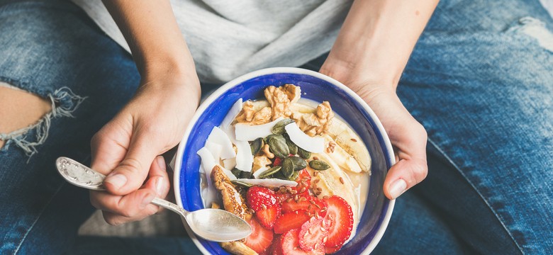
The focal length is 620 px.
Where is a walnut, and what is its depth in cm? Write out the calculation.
Pixel: (315, 120)
Edges: (298, 125), (333, 113)
Size in pixels = √((333 - 298)² + (125 - 113)²) = 37 px
Actual size ≈ 3.0 cm
Distance from the camera = focal length · actual size / size in pixels = 620 · 3.0 / 37 = 50.3 cm
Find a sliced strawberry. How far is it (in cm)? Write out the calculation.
Pixel: (338, 221)
Edges: (338, 196), (339, 246)
Size in pixels = √((339 - 338)² + (246 - 196)²) = 50 px
Actual size ≈ 3.9 cm
Distance from the camera = focal length · actual size / size in pixels = 620 · 3.9 / 50 = 48.4 cm
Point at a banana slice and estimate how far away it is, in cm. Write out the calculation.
Pixel: (336, 185)
Edges: (313, 153), (359, 219)
Size in pixels = √((359 - 313)² + (219 - 153)²) = 80 px
Actual size ≈ 6.4 cm
Distance from the camera = focal length · actual size / size in pixels = 620 · 6.4 / 80 = 49.6 cm
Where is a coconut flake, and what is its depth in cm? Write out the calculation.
Pixel: (269, 182)
Edges: (236, 180), (297, 184)
Size in pixels = √((297 - 236)² + (184 - 180)²) = 61 px
Actual size ≈ 4.8 cm
Distance from the camera = focal length · actual size / size in pixels = 620 · 4.8 / 61 = 48.8 cm
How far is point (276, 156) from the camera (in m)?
0.51
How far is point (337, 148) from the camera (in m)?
0.51
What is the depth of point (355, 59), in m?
0.56
